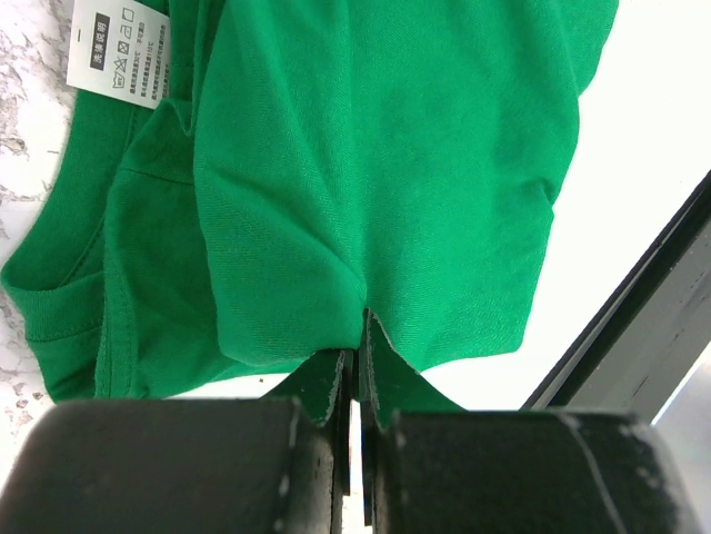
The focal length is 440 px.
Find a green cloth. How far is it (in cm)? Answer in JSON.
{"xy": [341, 158], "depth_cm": 13.4}
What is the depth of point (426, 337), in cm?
18.4
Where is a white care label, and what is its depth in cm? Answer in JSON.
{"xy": [119, 49], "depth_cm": 14.1}
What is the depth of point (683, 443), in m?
0.428
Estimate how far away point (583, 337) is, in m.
0.314
